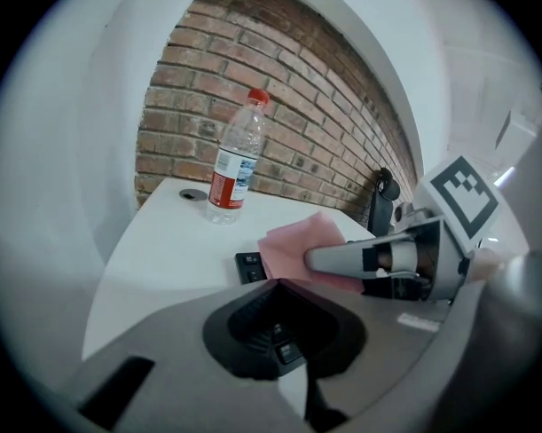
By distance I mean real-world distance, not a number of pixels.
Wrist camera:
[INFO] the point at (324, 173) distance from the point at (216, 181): 0.48 metres
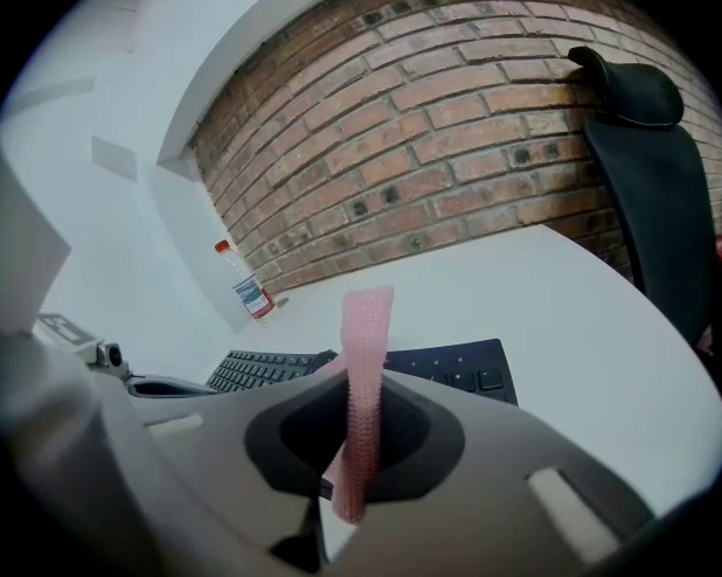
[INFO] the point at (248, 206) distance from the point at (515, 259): 0.69 metres
